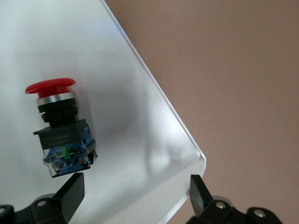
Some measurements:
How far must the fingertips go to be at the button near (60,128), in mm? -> 80 mm
